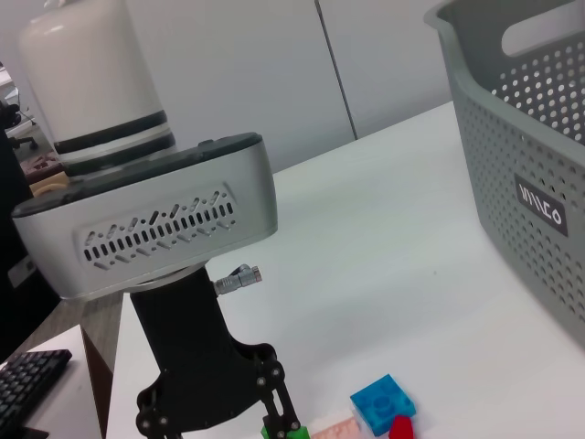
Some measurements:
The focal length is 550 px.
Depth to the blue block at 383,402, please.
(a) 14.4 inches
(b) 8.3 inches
a
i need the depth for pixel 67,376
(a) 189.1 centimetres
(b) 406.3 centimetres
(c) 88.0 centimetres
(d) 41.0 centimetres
c
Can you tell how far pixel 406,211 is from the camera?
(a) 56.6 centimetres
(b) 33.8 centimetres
a
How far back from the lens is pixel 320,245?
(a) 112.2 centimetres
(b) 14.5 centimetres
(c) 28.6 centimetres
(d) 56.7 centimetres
d
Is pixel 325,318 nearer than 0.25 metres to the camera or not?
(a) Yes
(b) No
b
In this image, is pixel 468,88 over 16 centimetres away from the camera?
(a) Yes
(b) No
a
